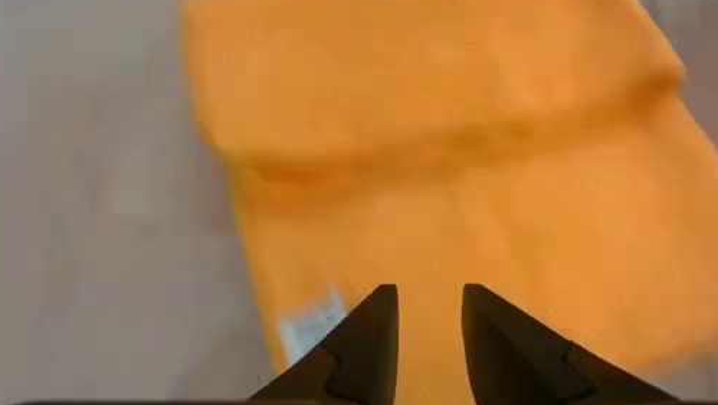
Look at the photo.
Q: What's the camera's distance to the surface at (298, 175)? Reply in plain English.
A: Somewhere near 178 millimetres.
Q: how far away is the surface at (108, 166) from the camera in this shot
Reply in plain English.
A: Looks like 185 millimetres.
Q: Do you think the surface at (482, 45) or the surface at (357, 273) is closer to the camera? Reply in plain English.
A: Going with the surface at (357, 273).
Q: Work out how far the surface at (184, 313) is from the camera's viewpoint. Reply in plain English.
A: Estimated at 161 millimetres.
Q: In three-dimensional space, how far apart are the surface at (482, 45) and the surface at (357, 273)? Reply in plain English.
A: They're about 114 millimetres apart.
Q: How far is the surface at (298, 175) located from the surface at (184, 313)? Reply in plain English.
A: 63 millimetres or so.
Q: Can you estimate how far the surface at (108, 166) is from the surface at (323, 170)? Reply in plain English.
A: I'd say 82 millimetres.
Q: Is the surface at (652, 193) less than 100 millimetres away from where the picture was taken? (yes/no)
A: No.
